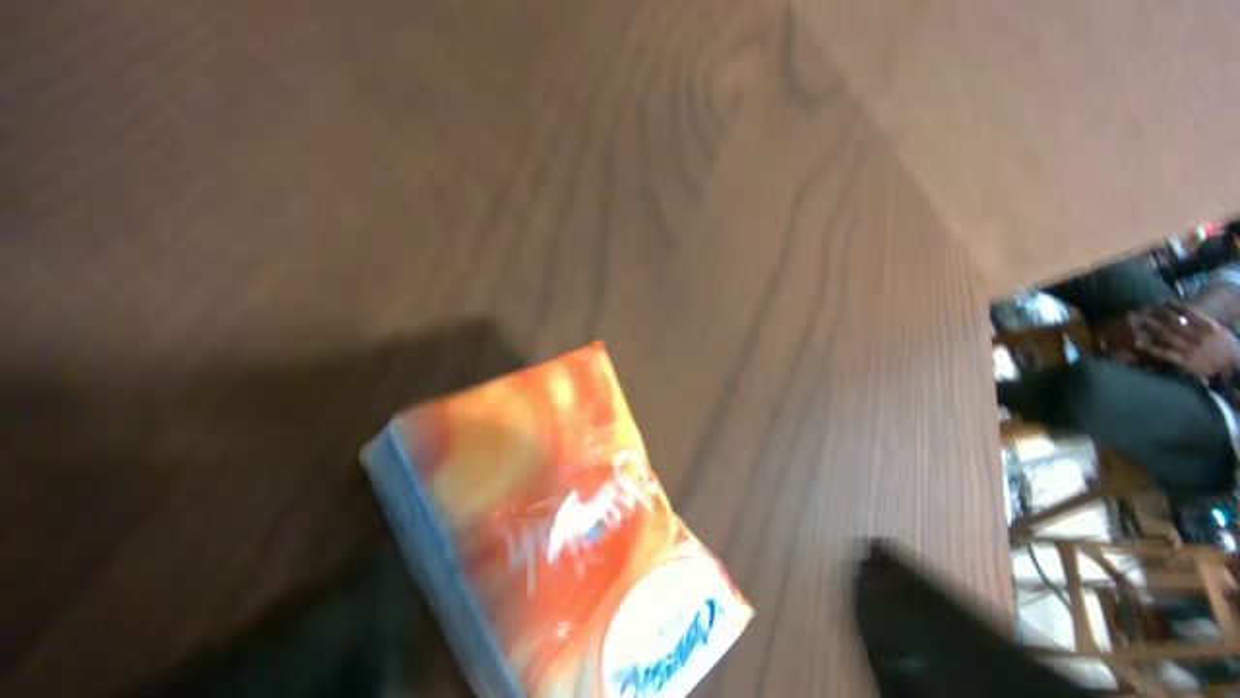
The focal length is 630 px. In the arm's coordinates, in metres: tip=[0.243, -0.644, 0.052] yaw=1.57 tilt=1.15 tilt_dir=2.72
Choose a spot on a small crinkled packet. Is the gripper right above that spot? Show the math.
Small crinkled packet: pixel (588, 603)
Where the gripper would land: (538, 589)
Error right in the picture ≈ 0.010 m
Error up in the picture ≈ -0.001 m
Picture right, in the arm's axes = (cos(yaw), sin(yaw)) = (cos(1.57), sin(1.57)) = (0.001, 1.000)
Picture up, in the arm's axes = (-sin(yaw), cos(yaw)) = (-1.000, 0.001)
Move = error right · picture right + error up · picture up = 0.010 · (0.001, 1.000) + (-0.001) · (-1.000, 0.001) = (0.001, 0.010) m
New position = tip + move = (0.243, -0.644) + (0.001, 0.010) = (0.244, -0.634) m
Distance to move = √(0.001² + 0.010²) = 0.010 m
Lined up (within 0.02 m)? 0.010 < 0.02, so yes
